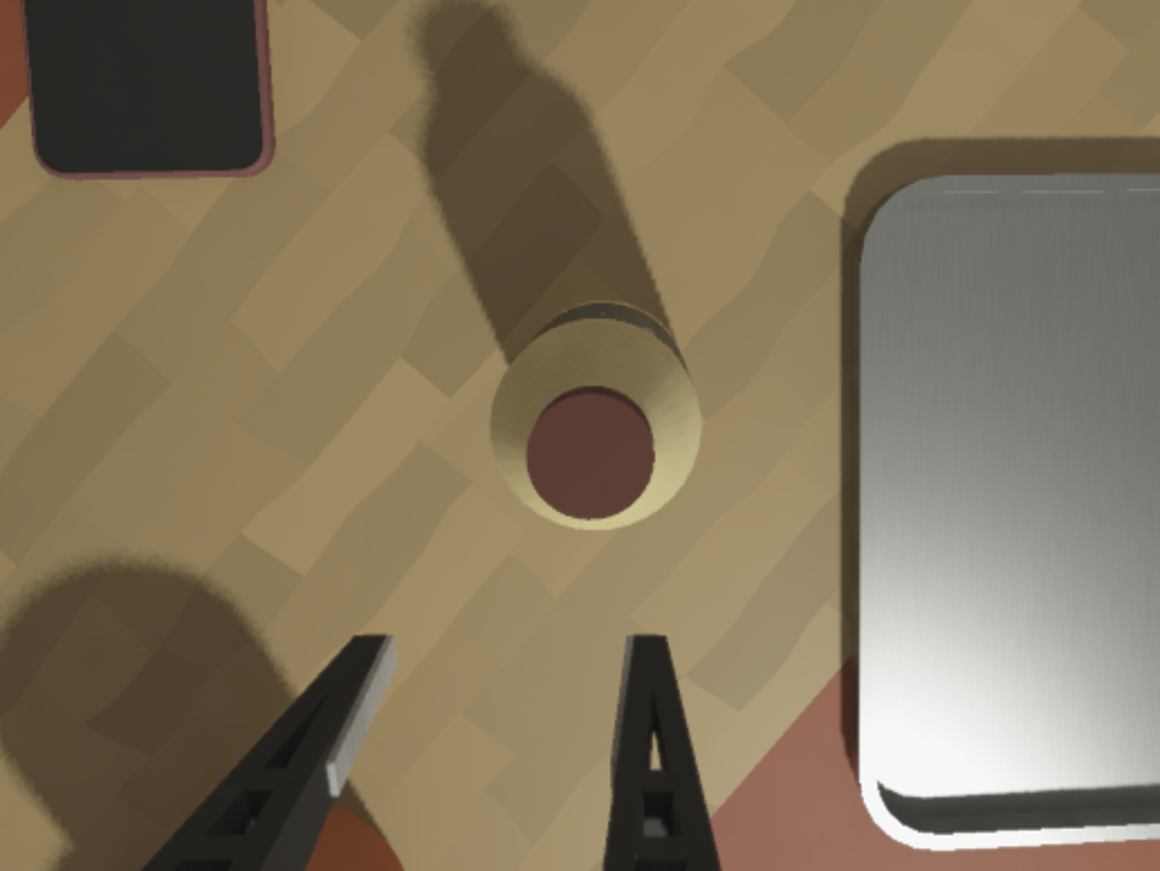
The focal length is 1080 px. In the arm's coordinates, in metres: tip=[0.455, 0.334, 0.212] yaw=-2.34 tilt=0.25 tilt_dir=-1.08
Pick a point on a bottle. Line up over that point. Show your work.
Bottle: at (597, 418)
Spot straight below the gripper: (566, 455)
Offset right in the picture ≈ 0.007 m
Offset up in the picture ≈ 0.008 m
Picture right, in the arm's axes = (cos(yaw), sin(yaw)) = (cos(-2.34), sin(-2.34)) = (-0.696, -0.718)
Picture up, in the arm's axes = (-sin(yaw), cos(yaw)) = (0.718, -0.696)
Move = offset right × picture right + offset up × picture up = 0.007 × (-0.696, -0.718) + 0.008 × (0.718, -0.696) = (0.001, -0.011) m
Target = tip + move = (0.455, 0.334) + (0.001, -0.011) = (0.456, 0.323) m
Length of the move = √(0.001² + (-0.011)²) = 0.011 m
Lined up before moving (within 0.02 m)? 0.011 < 0.02, so yes
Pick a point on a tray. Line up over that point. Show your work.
Tray: at (1075, 503)
Spot straight below the gripper: (566, 455)
Offset right in the picture ≈ 0.173 m
Offset up in the picture ≈ -0.048 m
Picture right, in the arm's axes = (cos(yaw), sin(yaw)) = (cos(-2.34), sin(-2.34)) = (-0.696, -0.718)
Picture up, in the arm's axes = (-sin(yaw), cos(yaw)) = (0.718, -0.696)
Move = offset right × picture right + offset up × picture up = 0.173 × (-0.696, -0.718) + (-0.048) × (0.718, -0.696) = (-0.155, -0.091) m
Target = tip + move = (0.455, 0.334) + (-0.155, -0.091) = (0.300, 0.243) m
Length of the move = √((-0.155)² + (-0.091)²) = 0.180 m
Lined up before moving (within 0.02 m)? 0.180 ≥ 0.02, so no
